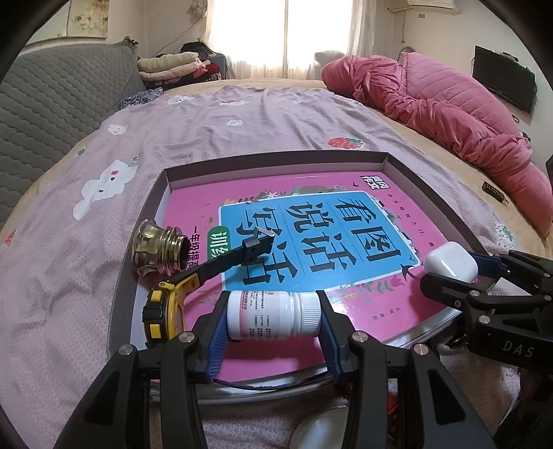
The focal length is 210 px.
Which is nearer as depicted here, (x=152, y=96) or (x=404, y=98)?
(x=404, y=98)

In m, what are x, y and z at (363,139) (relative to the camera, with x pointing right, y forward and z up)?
(0.174, 0.354, 0.200)

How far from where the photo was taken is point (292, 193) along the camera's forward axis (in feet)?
0.723

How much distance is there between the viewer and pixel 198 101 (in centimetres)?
55.7

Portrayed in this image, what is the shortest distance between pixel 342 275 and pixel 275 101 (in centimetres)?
59.7

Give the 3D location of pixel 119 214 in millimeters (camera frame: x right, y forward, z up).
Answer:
(-180, 197, 31)

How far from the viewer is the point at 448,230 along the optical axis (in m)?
0.173

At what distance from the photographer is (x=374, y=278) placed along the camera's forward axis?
14.7cm

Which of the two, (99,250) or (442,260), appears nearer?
(442,260)

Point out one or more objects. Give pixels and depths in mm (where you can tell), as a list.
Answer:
- lilac bedspread (242, 124): 383 mm
- shallow box tray (277, 157): 236 mm
- yellow tape measure (161, 316): 85 mm
- pink quilt (449, 104)
- grey headboard (52, 104)
- white pill bottle (273, 319): 95 mm

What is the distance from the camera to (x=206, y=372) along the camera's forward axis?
0.202 ft

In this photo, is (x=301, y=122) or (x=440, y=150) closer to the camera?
(x=301, y=122)

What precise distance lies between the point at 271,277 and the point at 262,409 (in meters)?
0.090

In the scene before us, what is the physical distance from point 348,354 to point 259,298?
0.164ft

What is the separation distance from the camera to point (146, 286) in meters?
0.135

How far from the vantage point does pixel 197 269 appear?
0.391 feet

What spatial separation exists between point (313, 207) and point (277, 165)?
0.075m

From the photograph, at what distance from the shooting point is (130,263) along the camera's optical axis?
0.126 metres
